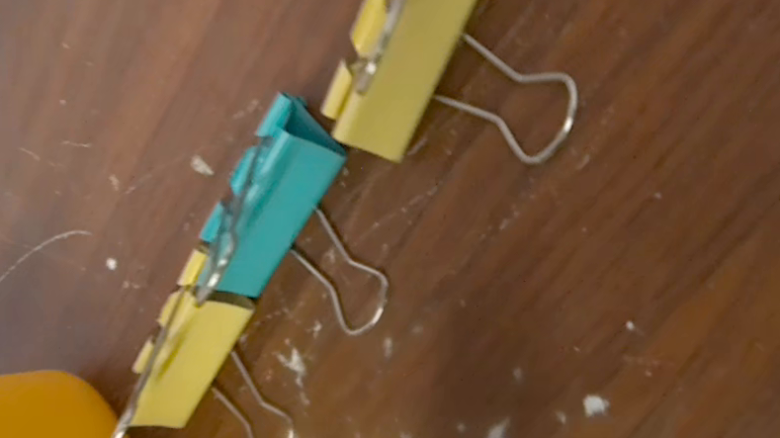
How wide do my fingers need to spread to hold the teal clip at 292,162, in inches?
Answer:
0.9 in
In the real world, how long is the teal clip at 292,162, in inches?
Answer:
2.1 in
